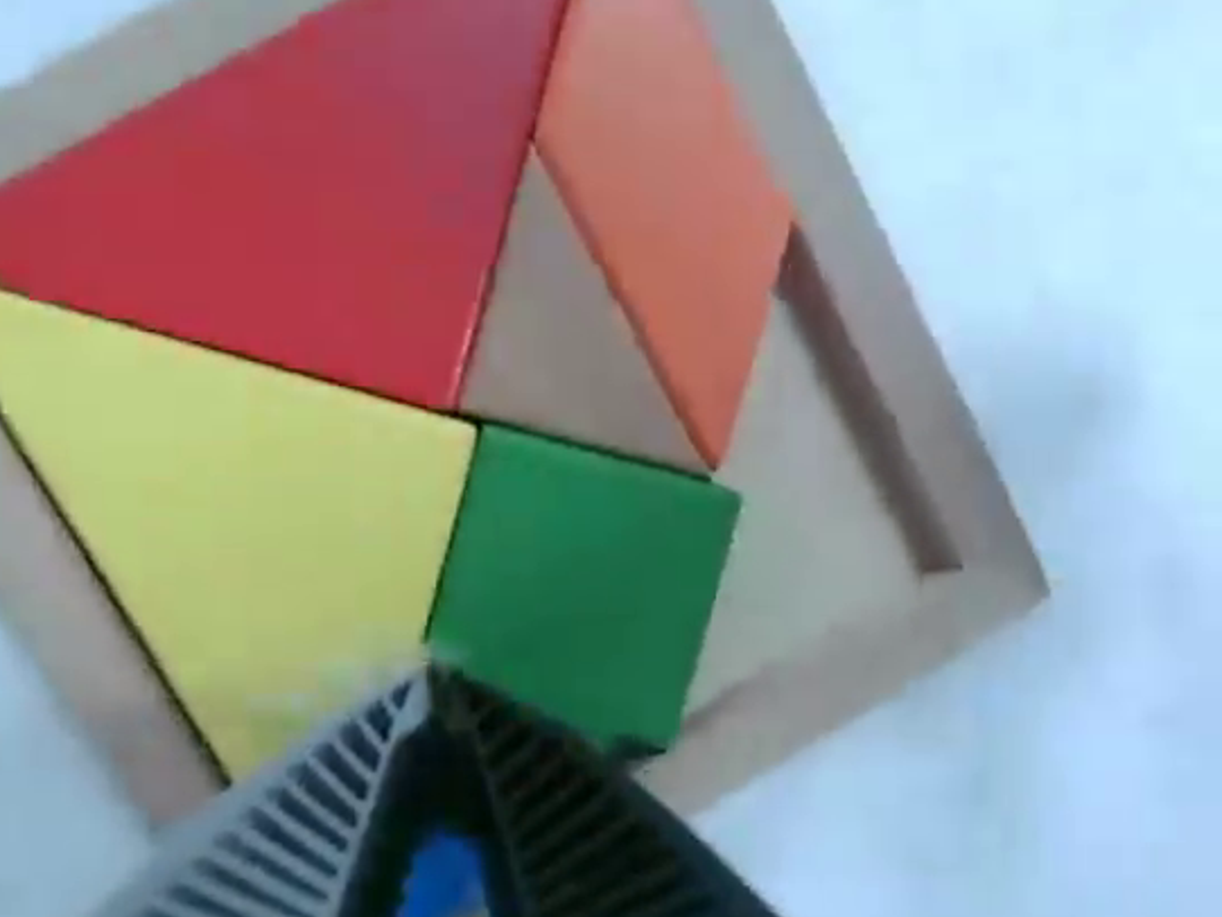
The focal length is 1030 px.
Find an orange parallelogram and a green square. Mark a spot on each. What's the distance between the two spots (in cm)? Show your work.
Orange parallelogram: pixel (669, 179), depth ≈ 12.2 cm
Green square: pixel (579, 588), depth ≈ 12.4 cm
Gap across the image ≈ 5.0 cm
Depth gap = 12.4 - 12.2 = 0.2 cm
Straight-line distance = √(gap across the image² + depth gap²) = √(5.0² + 0.2²) = 5.0 cm
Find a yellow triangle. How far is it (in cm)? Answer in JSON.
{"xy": [231, 495], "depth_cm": 12.0}
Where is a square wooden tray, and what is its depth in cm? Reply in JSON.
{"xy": [924, 430], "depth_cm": 12.9}
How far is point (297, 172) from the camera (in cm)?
11.7
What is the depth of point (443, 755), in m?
0.121
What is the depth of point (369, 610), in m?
0.123
